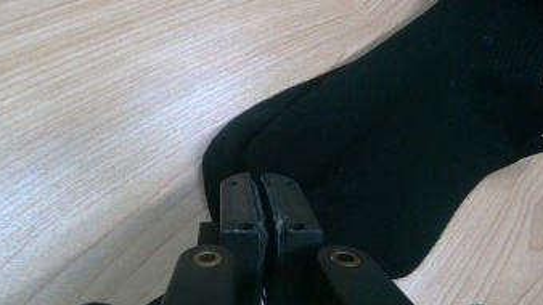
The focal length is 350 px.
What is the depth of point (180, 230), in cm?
12.5
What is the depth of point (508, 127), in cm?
17.9
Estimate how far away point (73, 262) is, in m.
0.113
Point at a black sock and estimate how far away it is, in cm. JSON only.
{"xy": [387, 134], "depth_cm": 16.1}
